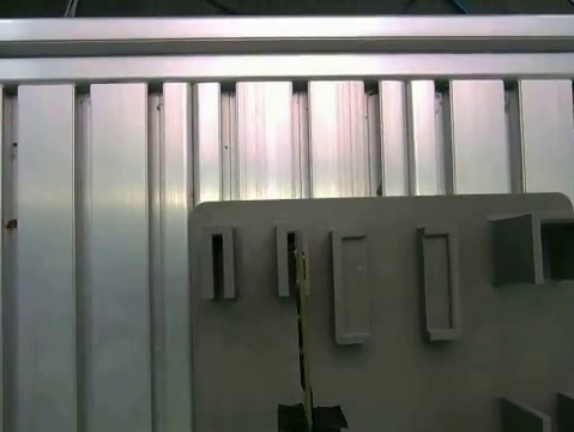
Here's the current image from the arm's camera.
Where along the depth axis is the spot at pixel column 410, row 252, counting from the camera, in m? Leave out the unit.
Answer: 0.252
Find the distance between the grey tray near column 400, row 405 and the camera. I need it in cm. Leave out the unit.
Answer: 24.4
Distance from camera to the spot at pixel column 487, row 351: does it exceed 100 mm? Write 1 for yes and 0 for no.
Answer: 1
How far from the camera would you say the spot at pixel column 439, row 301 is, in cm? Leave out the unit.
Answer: 24.3
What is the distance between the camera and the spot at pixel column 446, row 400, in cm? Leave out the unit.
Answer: 24.5
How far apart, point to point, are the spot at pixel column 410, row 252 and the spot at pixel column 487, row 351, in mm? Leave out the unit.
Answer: 67
